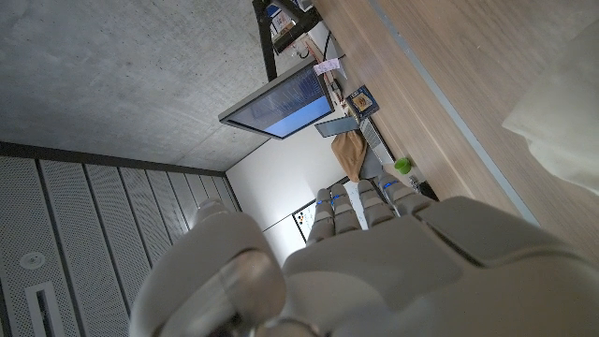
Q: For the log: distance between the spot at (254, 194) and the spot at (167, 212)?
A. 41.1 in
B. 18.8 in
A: A.
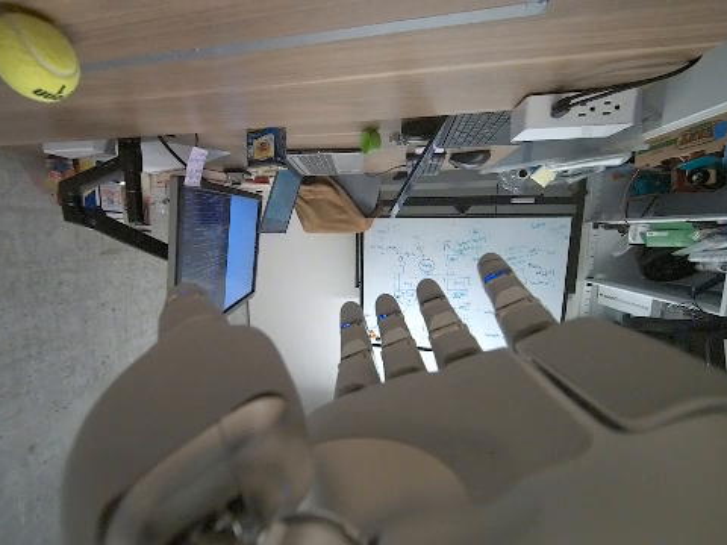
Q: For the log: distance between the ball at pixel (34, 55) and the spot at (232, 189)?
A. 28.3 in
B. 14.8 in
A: A.
